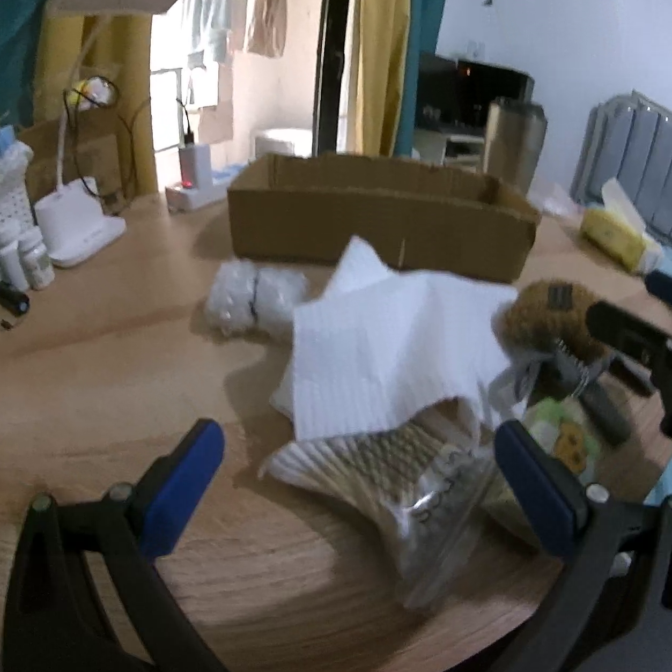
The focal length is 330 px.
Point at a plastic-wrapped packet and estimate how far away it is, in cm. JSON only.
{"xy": [250, 297], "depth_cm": 18.9}
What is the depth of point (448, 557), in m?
0.10
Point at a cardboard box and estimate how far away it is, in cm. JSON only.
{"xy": [422, 215], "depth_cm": 23.3}
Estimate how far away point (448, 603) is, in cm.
9.7
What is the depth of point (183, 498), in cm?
7.5
